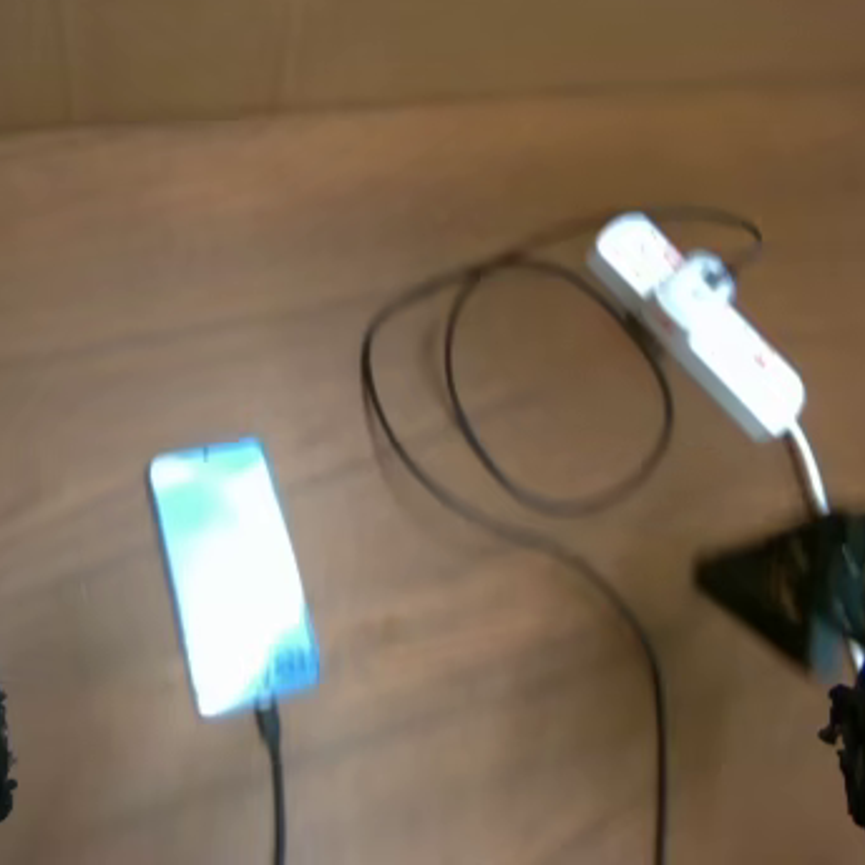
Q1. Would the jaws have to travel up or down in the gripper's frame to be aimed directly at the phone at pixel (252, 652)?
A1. Down.

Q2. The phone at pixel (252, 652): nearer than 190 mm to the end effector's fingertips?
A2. No.

